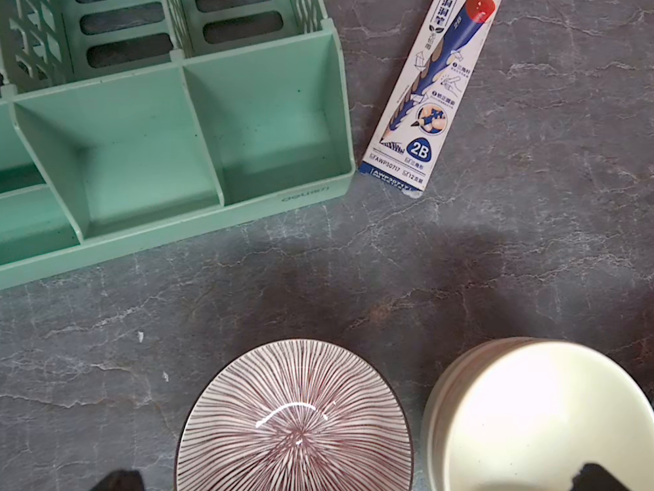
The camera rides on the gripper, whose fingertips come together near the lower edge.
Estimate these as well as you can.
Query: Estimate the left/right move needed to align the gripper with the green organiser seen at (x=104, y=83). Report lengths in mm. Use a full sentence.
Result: Lining my fingers up with the green organiser seen at (x=104, y=83) takes a sideways move of 123 millimeters to the left.
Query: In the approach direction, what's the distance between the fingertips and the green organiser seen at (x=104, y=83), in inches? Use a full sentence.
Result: In the pointing direction, the distance still to close between the jaws and the green organiser seen at (x=104, y=83) is 6.4 inches.
